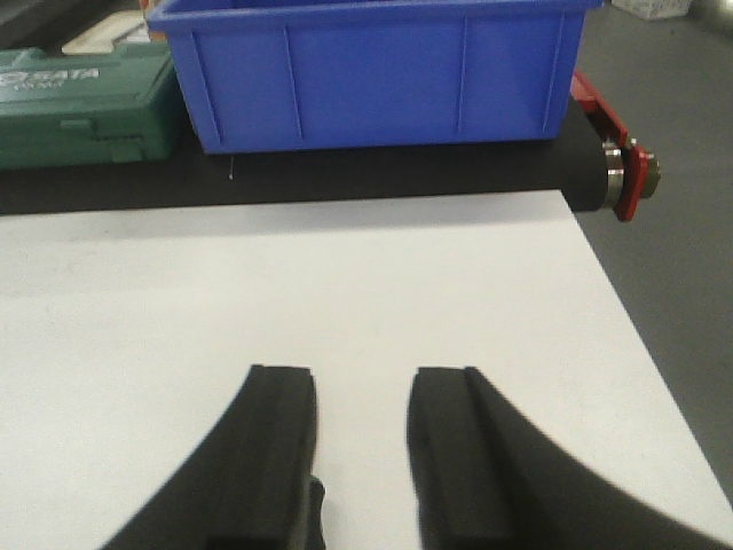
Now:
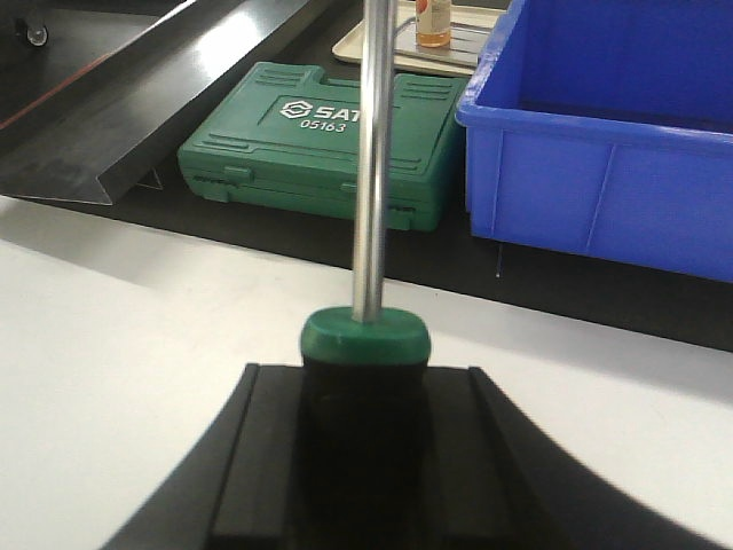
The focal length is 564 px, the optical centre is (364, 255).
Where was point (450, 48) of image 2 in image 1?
hidden
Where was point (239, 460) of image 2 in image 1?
on the gripper
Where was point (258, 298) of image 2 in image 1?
out of view
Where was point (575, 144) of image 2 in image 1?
[255, 35]
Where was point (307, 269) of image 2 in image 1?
[45, 221]
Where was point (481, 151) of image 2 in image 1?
[182, 60]
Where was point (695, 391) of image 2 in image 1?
[404, 225]
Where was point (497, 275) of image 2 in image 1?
[230, 178]
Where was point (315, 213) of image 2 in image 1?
[44, 166]
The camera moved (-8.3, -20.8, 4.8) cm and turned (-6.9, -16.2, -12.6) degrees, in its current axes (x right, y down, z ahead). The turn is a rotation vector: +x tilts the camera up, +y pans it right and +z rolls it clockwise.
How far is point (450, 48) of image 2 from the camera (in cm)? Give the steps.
In image 1: hidden, so can't triangulate
Estimated depth ~ 101.2 cm
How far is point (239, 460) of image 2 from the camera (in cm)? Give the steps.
In image 1: it moves with the camera, so can't triangulate
Estimated depth ~ 8.5 cm
